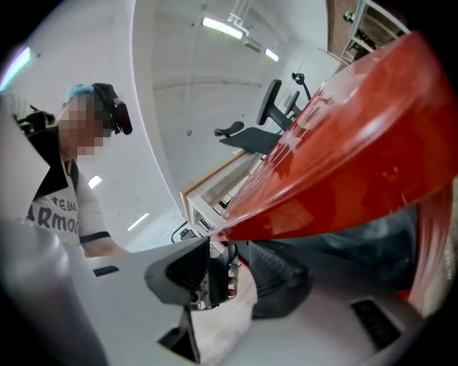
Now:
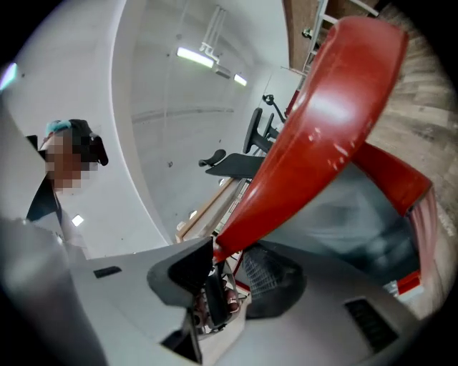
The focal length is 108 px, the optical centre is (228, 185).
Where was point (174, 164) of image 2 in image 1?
[194, 133]
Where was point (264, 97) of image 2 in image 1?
[294, 75]
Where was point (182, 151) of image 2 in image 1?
[203, 122]
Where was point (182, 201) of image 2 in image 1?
[197, 171]
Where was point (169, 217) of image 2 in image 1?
[183, 184]
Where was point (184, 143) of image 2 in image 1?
[206, 114]
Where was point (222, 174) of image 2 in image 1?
[235, 145]
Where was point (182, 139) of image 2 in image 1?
[203, 109]
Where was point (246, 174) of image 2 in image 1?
[260, 148]
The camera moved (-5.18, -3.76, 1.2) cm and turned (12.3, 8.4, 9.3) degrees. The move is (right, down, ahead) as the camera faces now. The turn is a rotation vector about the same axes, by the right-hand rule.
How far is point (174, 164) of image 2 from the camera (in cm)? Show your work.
Same point in image 1: (194, 133)
Lens distortion: small
Corrected for the turn = (194, 133) rotated by (-12.3, -8.4, -9.3) degrees = (173, 164)
Shift in x = 173 - 174 = -1 px, too small to triangulate
Depth by eye ≈ 382.4 cm
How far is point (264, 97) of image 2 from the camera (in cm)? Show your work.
Same point in image 1: (294, 75)
Lens distortion: too large to triangulate
Depth by eye ≈ 141.8 cm
